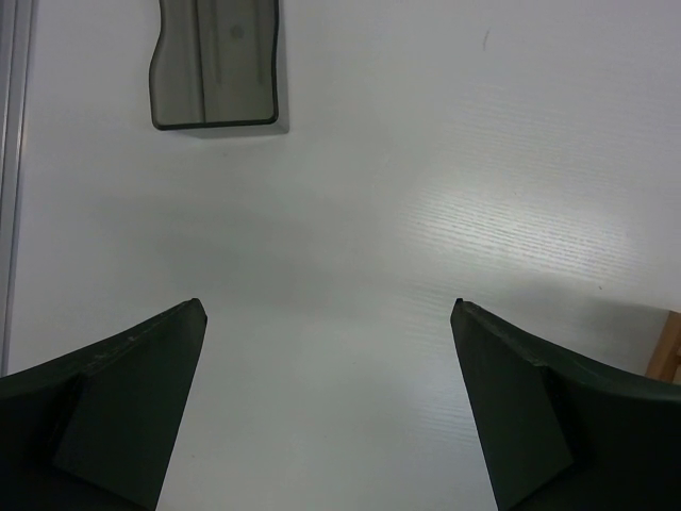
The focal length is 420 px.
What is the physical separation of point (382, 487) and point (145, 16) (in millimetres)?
423

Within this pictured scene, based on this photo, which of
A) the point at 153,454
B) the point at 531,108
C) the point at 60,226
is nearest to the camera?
the point at 153,454

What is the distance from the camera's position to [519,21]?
303mm

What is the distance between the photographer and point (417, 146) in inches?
12.47

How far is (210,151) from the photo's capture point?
0.324m

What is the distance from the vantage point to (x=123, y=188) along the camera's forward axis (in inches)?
13.02

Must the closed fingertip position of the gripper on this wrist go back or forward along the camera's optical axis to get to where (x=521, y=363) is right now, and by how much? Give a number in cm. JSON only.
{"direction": "back", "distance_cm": 6.0}

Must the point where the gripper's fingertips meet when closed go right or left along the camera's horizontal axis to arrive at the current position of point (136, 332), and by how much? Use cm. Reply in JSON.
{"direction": "left", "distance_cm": 4.8}

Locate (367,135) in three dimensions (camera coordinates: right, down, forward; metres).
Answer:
(0.018, -0.092, 0.317)

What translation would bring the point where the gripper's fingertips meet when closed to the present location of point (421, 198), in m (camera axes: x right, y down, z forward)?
(0.066, -0.063, 0.172)

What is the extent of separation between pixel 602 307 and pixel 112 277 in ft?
1.297

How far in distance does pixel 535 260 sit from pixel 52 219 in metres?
0.389

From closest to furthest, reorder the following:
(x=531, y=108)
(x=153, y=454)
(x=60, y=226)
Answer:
(x=153, y=454), (x=531, y=108), (x=60, y=226)

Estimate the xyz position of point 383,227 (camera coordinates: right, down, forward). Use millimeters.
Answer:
(30, -22, 325)

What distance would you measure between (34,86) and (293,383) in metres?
0.313

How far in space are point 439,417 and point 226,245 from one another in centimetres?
22.4

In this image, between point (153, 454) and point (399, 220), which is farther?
point (399, 220)

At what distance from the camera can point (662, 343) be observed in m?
0.324

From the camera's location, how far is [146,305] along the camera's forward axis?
0.342 meters

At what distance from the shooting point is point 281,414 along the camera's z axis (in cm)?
34.9

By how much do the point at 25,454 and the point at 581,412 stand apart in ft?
0.295

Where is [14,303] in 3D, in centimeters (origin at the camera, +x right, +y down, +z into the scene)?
(-27.9, 4.1, 34.9)

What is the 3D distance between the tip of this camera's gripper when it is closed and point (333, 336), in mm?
195

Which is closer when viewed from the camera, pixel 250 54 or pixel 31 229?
pixel 250 54

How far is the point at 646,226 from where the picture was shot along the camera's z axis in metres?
0.317

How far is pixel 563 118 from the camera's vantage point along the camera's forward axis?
1.015ft
